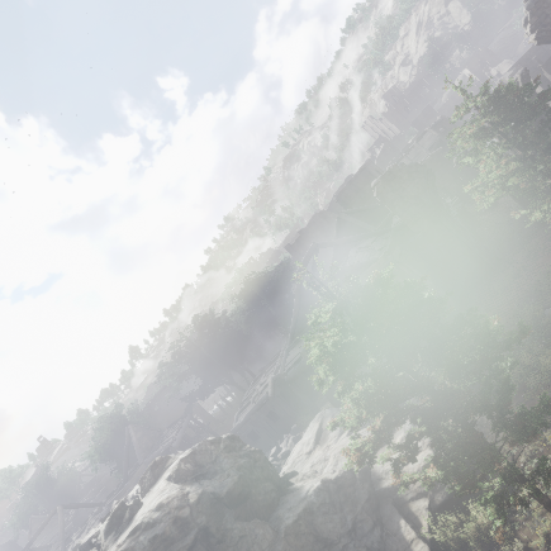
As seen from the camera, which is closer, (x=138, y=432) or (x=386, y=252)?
(x=386, y=252)

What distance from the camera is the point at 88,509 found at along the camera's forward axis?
2065 inches

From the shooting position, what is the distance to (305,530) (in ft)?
39.4

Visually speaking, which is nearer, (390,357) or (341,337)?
(390,357)

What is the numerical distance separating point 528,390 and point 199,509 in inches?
438

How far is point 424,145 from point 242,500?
169 ft

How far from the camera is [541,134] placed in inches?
581

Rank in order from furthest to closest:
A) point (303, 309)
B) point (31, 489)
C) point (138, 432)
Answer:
point (31, 489) > point (138, 432) > point (303, 309)

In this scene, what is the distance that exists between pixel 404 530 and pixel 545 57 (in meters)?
52.5

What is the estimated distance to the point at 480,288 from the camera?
22930 mm

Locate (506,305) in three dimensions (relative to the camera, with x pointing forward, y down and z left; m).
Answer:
(19.07, 1.42, -10.86)

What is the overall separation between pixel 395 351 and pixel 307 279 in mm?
15880

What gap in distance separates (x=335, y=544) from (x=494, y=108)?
51.6 feet

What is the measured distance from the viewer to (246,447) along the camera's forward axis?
15.6 meters

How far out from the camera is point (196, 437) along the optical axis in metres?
43.6

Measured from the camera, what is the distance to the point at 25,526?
64.2 meters

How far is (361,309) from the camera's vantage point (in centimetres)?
980

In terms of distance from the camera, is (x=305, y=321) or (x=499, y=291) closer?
(x=499, y=291)

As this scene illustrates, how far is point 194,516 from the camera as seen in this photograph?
38.3ft

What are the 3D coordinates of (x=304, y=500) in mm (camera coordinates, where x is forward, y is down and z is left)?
(12754, 7021, -909)

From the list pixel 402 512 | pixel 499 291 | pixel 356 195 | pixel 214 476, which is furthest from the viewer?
pixel 356 195

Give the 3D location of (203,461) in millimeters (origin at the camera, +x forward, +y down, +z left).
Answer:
(14222, 6468, 2509)

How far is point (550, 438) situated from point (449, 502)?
3393 millimetres
